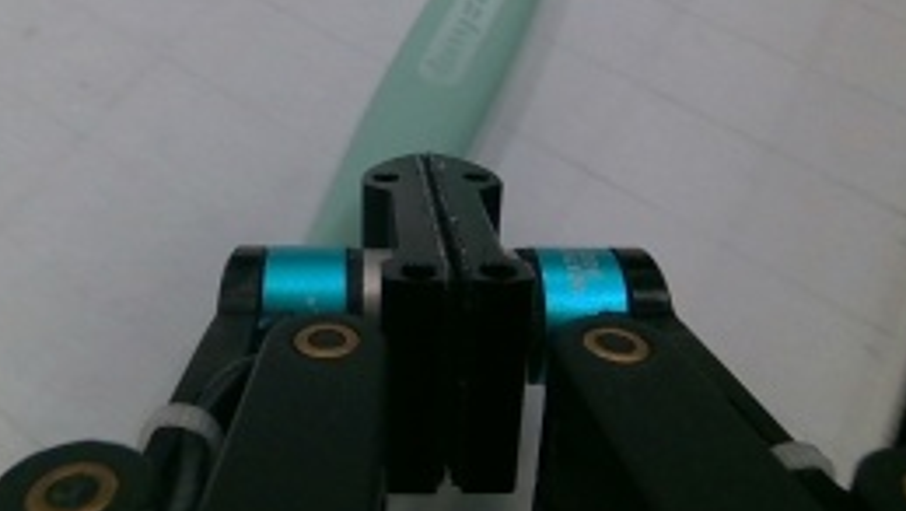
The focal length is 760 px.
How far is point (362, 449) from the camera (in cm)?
5.5
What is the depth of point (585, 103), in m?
0.127
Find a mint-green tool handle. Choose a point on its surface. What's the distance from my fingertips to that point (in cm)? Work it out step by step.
Where the fingertips would meet: pixel (414, 235), depth ≈ 11.4 cm
Mint-green tool handle: pixel (446, 71), depth ≈ 11.9 cm
Forward = object depth - fingertip depth = 11.9 - 11.4 = 0.5 cm
Right of the fingertips ≈ 0.5 cm
Down from the fingertips ≈ -2.5 cm
Straight-line distance = √(forward² + right² + down²) = √(0.5² + 0.5² + (-2.5)²) = 2.6 cm
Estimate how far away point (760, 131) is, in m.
0.125
